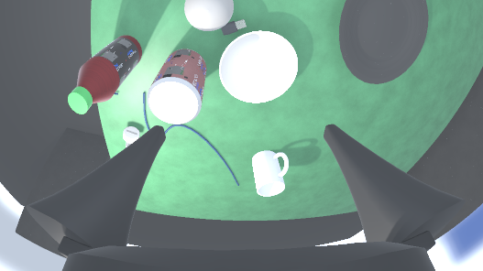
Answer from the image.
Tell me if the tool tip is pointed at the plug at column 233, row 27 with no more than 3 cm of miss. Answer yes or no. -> No
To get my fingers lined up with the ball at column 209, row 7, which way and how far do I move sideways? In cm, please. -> Left by 4.1 cm
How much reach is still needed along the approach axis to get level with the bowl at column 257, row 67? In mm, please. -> 255 mm
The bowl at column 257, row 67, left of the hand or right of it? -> Right
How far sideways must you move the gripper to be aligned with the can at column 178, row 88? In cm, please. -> Left by 8.0 cm
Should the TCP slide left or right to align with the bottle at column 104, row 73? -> Left
